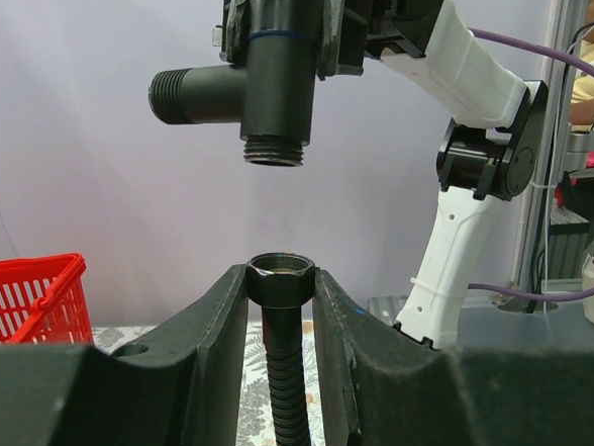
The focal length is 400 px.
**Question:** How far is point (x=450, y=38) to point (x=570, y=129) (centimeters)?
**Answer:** Best guess: 42.6cm.

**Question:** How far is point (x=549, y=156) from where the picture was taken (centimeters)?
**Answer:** Approximately 66.2cm.

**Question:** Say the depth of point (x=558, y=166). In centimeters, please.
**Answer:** Depth: 66.2cm.

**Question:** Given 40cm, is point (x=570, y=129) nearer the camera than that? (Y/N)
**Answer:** N

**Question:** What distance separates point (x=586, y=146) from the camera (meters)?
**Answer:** Close to 0.662m.

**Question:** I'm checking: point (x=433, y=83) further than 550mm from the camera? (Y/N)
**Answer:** N

